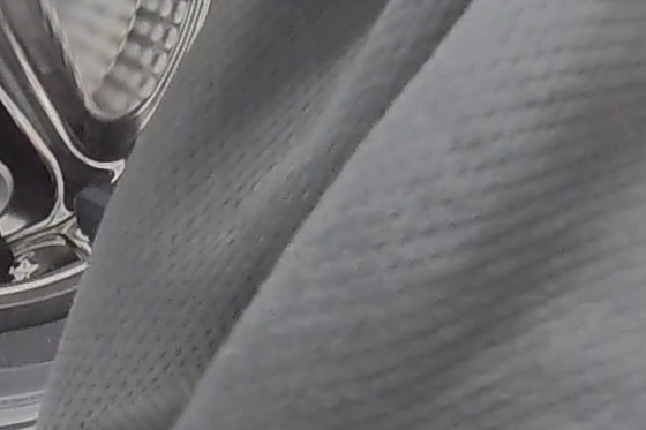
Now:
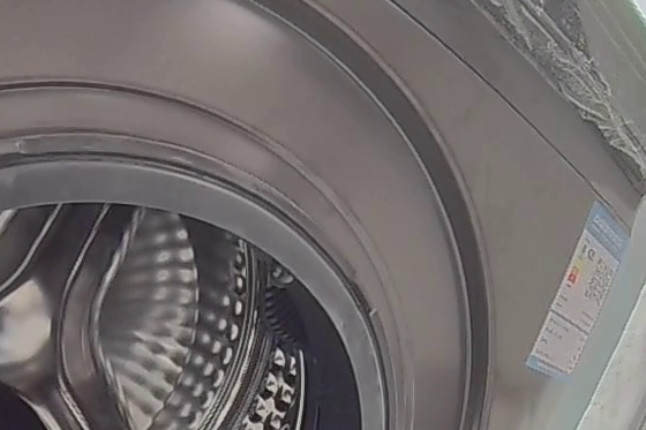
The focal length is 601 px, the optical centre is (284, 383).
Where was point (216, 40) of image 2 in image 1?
out of view
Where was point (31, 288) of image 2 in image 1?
out of view
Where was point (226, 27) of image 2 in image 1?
out of view
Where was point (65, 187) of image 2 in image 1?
out of view
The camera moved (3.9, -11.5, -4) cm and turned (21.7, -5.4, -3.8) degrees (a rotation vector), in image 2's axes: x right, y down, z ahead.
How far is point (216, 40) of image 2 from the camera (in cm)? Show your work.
Same point in image 1: out of view, so can't triangulate
Depth ≈ 19.4 cm
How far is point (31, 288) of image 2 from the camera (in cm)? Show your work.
Same point in image 1: out of view, so can't triangulate
Depth ≈ 45.5 cm
